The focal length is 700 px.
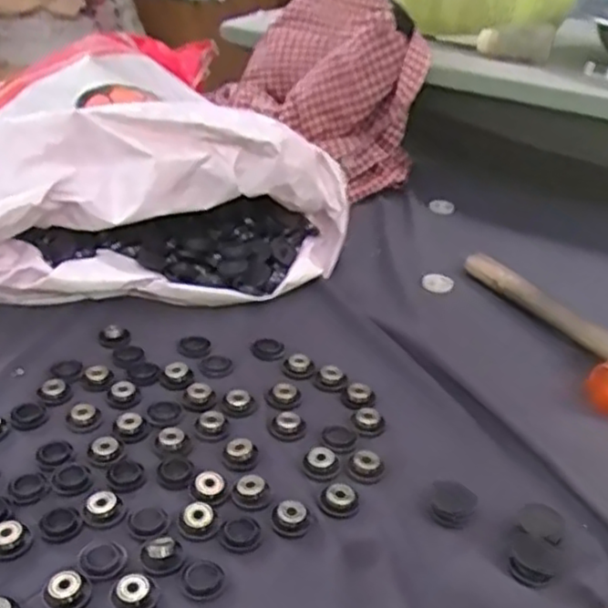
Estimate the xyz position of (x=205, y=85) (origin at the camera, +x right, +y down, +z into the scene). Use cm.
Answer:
(-16.3, -35.4, 117.5)

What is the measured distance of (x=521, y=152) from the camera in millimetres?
1016

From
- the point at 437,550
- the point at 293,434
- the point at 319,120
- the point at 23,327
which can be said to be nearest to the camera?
the point at 437,550

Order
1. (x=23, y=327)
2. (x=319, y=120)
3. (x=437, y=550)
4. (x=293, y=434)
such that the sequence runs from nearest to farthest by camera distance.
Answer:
(x=437, y=550) < (x=293, y=434) < (x=23, y=327) < (x=319, y=120)

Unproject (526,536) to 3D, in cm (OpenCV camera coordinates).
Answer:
(17.0, 17.9, 53.5)

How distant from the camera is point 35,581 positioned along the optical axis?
462 mm

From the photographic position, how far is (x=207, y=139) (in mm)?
759

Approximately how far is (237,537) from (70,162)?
1.405 feet

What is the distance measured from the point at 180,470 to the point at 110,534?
0.270ft

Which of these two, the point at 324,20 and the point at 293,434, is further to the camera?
the point at 324,20

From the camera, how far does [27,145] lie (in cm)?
71.6

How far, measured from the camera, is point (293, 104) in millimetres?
1023

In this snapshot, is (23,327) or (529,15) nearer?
(23,327)

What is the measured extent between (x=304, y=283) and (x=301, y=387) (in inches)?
6.94

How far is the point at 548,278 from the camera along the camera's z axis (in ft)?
3.42

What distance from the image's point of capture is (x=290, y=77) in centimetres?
108.9

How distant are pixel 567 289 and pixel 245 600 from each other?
29.42 inches

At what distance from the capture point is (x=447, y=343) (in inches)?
30.45

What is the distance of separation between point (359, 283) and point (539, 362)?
224 mm

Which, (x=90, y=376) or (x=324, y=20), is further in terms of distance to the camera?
(x=324, y=20)

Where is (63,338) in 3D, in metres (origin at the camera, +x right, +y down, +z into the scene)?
(-0.254, 0.036, 0.719)

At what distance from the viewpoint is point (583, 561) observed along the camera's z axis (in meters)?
0.52

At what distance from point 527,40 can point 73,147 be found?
0.65m
